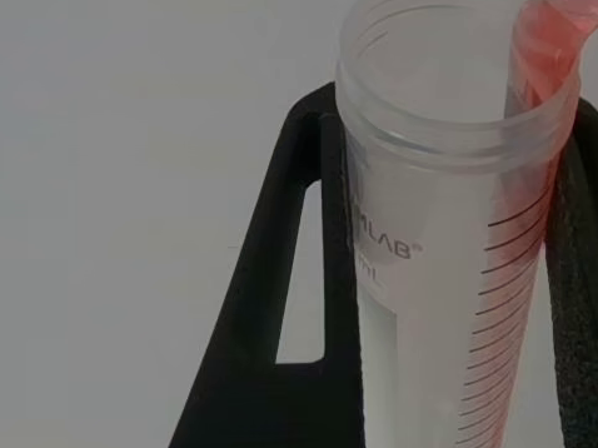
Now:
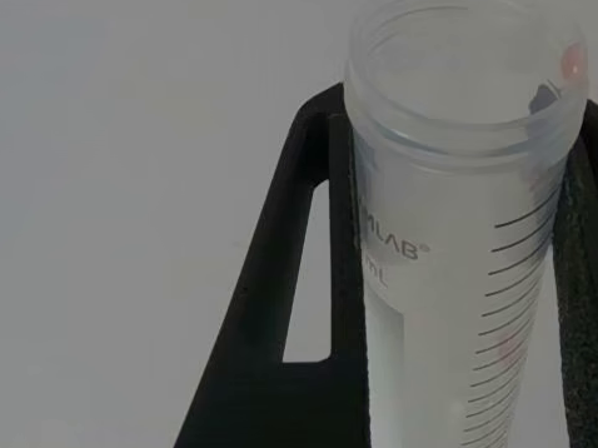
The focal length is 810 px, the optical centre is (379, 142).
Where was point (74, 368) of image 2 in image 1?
out of view
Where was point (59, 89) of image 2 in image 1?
out of view
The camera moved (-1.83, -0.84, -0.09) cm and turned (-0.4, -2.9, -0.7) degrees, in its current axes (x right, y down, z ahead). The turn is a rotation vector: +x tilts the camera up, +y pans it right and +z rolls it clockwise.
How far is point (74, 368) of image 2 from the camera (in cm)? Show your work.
Same point in image 1: out of view, so can't triangulate
Depth ≈ 37.3 cm
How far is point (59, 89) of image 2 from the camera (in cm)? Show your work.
Same point in image 1: out of view, so can't triangulate
Depth ≈ 41.4 cm
